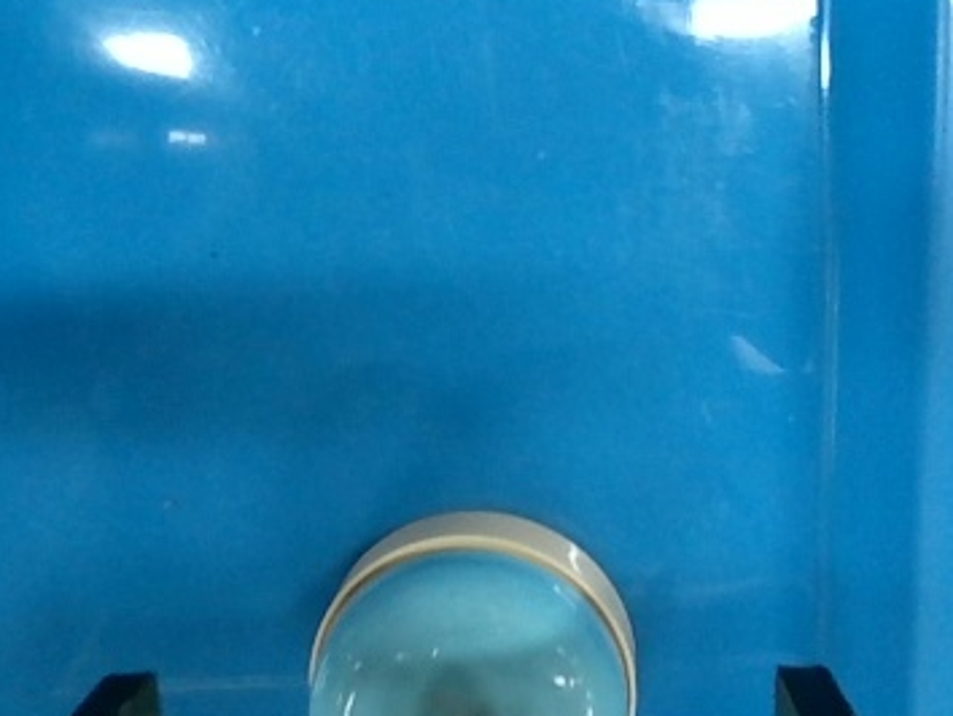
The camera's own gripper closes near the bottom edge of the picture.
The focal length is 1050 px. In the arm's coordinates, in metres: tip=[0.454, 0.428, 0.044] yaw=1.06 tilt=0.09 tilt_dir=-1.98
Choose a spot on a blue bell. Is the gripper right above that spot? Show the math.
Blue bell: at (475, 687)
Spot straight below the gripper: (482, 641)
Offset right in the picture ≈ -0.001 m
Offset up in the picture ≈ -0.006 m
Picture right, in the arm's axes = (cos(yaw), sin(yaw)) = (cos(1.06), sin(1.06)) = (0.489, 0.872)
Picture up, in the arm's axes = (-sin(yaw), cos(yaw)) = (-0.872, 0.489)
Move = offset right × picture right + offset up × picture up = -0.001 × (0.489, 0.872) + (-0.006) × (-0.872, 0.489) = (0.005, -0.004) m
Target = tip + move = (0.454, 0.428) + (0.005, -0.004) = (0.459, 0.424) m
Distance to move = √(0.005² + (-0.004)²) = 0.006 m
Lined up (within 0.02 m)? 0.006 < 0.02, so yes
